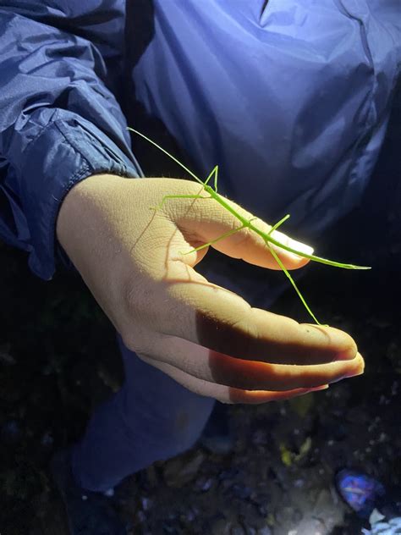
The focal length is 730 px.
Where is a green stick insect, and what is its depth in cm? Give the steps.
Position in the image: (244, 223)
Edges: (128, 129), (370, 267)
Size in the image = √((370 − 128)² + (267 − 129)²) = 279 px
True size ≈ 13.3 cm
Distance = focal length × true size ÷ size in the image = 730 × 13.3 ÷ 279 = 34.8 cm
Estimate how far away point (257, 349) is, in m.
0.331
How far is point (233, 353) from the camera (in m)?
0.331
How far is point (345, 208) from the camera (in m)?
0.482
